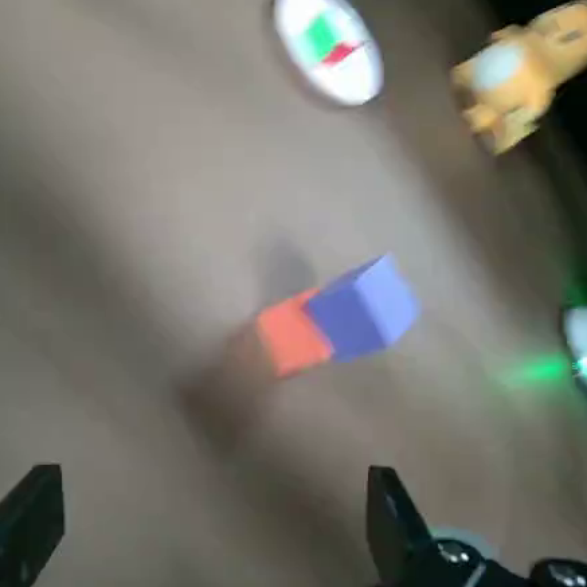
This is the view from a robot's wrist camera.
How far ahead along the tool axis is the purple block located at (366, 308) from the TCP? 26.0 cm
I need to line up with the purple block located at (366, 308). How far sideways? right 9.7 cm
